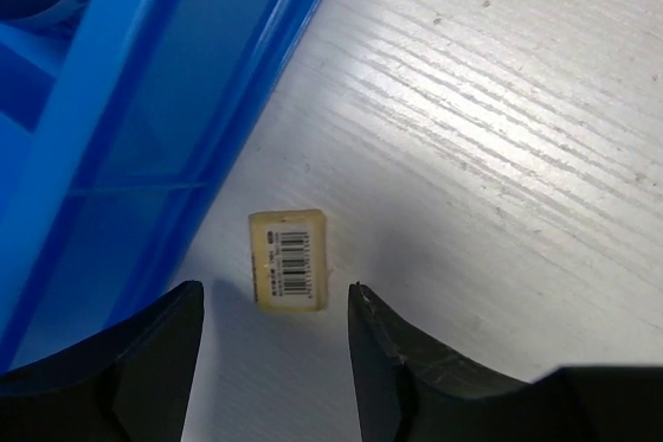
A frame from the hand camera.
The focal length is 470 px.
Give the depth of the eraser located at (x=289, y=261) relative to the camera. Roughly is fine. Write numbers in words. Six inches
